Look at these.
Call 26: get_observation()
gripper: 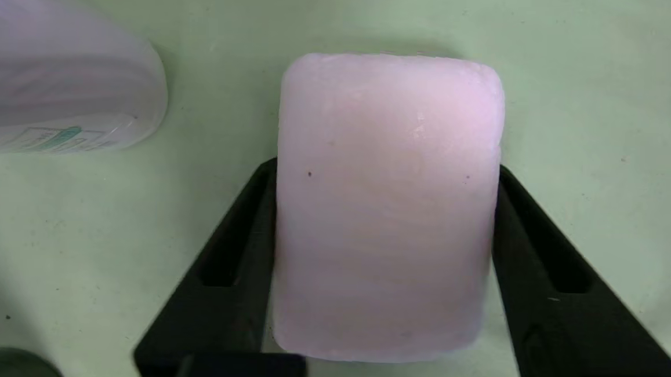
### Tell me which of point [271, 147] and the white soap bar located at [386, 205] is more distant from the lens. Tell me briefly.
Point [271, 147] is farther.

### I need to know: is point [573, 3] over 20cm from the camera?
No.

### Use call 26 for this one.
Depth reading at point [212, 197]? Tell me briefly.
I'd estimate 12.5cm.

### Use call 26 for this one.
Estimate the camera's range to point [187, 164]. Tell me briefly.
Approximately 12.5cm.

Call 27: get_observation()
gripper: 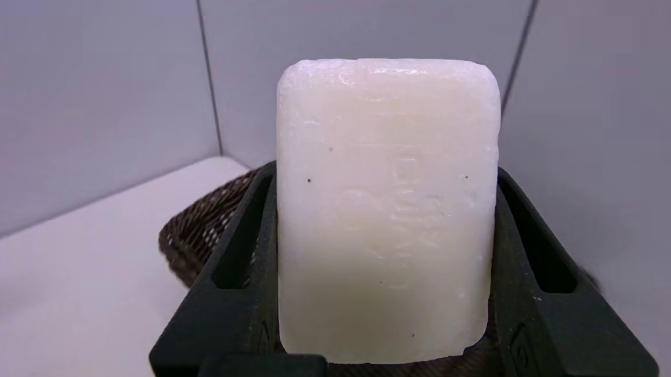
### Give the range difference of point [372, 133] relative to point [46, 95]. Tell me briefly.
-30.8cm, approximately.

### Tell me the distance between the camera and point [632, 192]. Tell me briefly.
23.2cm or so.

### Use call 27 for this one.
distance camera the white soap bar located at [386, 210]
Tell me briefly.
Roughly 10.5cm from the viewpoint.

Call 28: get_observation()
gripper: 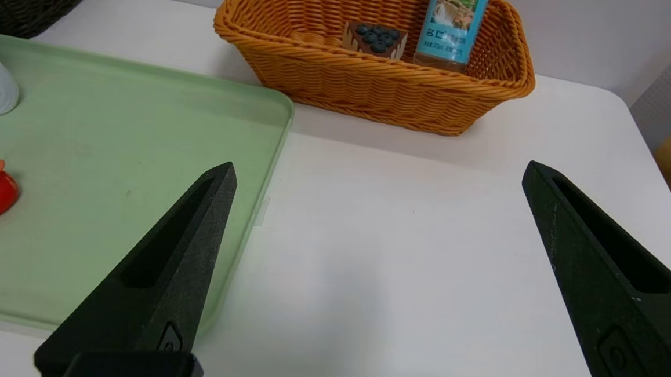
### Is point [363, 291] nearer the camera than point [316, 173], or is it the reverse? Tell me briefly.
Point [363, 291], by the look of it.

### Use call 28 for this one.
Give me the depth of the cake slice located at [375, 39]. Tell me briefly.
The camera is 39.0cm from the cake slice located at [375, 39].

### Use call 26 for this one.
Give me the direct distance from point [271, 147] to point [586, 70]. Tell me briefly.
About 10.2cm apart.

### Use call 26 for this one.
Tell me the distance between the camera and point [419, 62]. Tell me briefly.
Point [419, 62] sits about 10.2cm away.

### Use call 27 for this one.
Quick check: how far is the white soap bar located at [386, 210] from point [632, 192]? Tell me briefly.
About 21.6cm apart.

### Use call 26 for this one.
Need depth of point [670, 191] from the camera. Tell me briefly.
Approximately 11.6cm.

